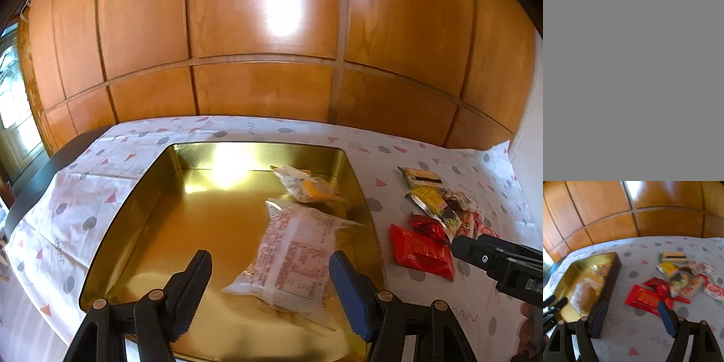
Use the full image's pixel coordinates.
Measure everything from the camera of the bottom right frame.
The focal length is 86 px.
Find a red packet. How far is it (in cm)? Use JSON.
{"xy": [645, 300], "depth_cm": 19.7}
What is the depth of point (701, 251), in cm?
27.1
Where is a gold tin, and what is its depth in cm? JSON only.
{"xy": [612, 281], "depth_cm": 24.6}
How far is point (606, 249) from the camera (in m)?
0.441
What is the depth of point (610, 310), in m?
0.215
